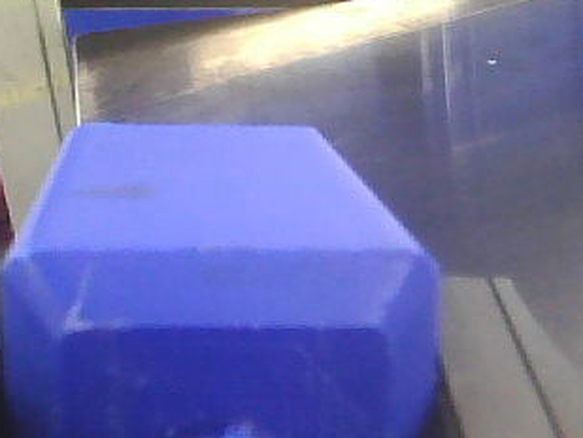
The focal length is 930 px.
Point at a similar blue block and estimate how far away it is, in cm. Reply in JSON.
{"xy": [221, 308], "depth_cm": 7.7}
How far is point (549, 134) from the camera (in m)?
0.505
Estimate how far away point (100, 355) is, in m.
0.075
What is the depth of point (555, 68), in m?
0.568
